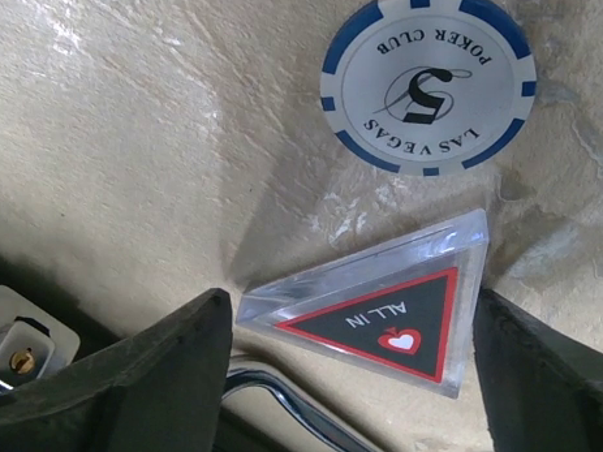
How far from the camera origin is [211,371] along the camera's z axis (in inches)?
5.06

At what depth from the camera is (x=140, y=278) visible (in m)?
0.162

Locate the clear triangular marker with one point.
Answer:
[375,313]

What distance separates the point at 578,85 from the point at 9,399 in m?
0.105

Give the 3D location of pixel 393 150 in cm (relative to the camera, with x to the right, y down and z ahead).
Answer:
(1.9, -1.5, 11.4)

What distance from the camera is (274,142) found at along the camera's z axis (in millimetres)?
121

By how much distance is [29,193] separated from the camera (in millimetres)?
143

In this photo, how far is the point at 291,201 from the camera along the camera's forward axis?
5.21 inches

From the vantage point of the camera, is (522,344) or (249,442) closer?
(522,344)

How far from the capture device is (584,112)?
10.4 centimetres

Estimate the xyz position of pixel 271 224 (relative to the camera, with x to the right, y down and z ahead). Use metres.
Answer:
(-0.007, 0.000, 0.139)

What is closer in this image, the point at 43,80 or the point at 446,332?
the point at 43,80

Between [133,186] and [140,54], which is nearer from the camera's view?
[140,54]

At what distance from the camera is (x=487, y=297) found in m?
0.134

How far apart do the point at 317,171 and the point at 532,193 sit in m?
0.048

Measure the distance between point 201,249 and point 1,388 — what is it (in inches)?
2.26

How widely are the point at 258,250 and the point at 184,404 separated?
0.048 metres

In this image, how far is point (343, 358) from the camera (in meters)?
0.174

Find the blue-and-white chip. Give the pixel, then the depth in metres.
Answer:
[429, 80], 0.101 metres
